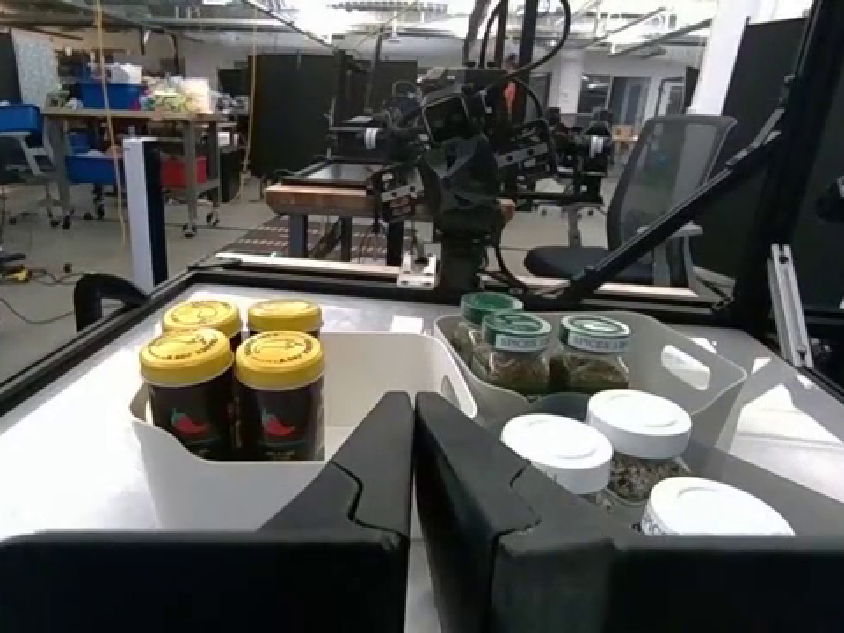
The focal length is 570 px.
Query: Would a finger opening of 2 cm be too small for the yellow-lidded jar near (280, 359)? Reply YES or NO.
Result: YES
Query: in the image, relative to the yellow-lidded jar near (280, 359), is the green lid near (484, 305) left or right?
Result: Right
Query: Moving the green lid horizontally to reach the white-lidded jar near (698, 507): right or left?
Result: Right
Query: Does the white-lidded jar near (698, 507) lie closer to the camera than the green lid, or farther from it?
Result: Closer
